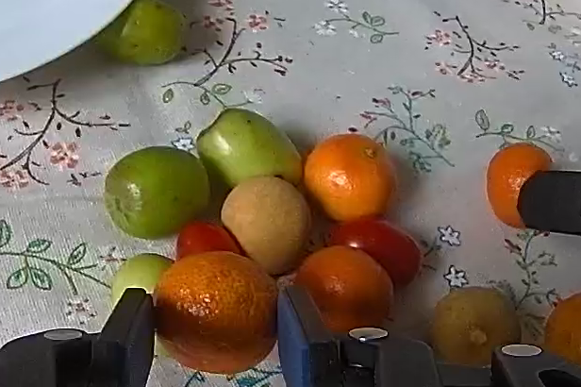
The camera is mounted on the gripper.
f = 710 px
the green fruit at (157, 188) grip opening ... 0.03 m.
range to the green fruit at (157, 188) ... 0.22 m.
